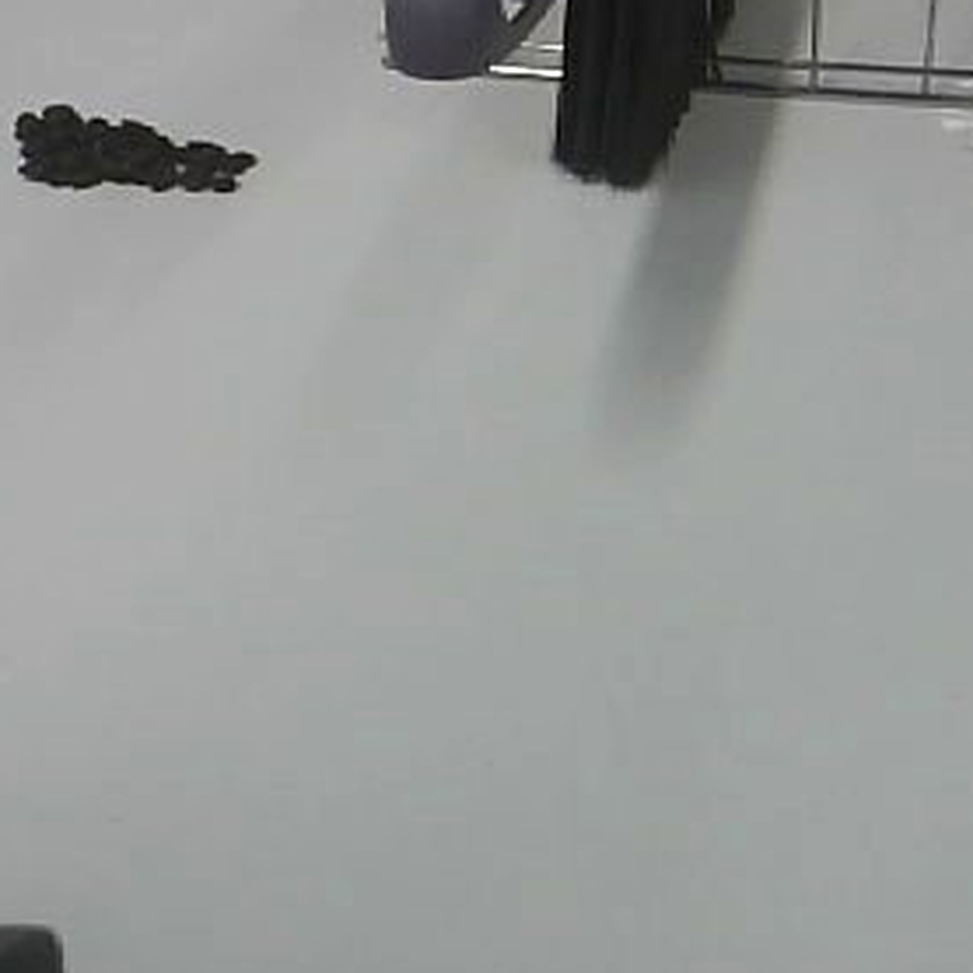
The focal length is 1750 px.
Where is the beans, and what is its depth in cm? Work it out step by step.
Pixel: (134, 155)
Opposite edges: (18, 145), (245, 153)
Span in the image = √((245 − 18)² + (153 − 145)²) = 227 px
Actual span ≈ 7.6 cm
Distance from the camera = focal length × actual span / span in the image = 1750 × 7.6 / 227 = 58.6 cm
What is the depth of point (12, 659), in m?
0.441
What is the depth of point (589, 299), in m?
0.517
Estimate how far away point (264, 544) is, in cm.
46.1
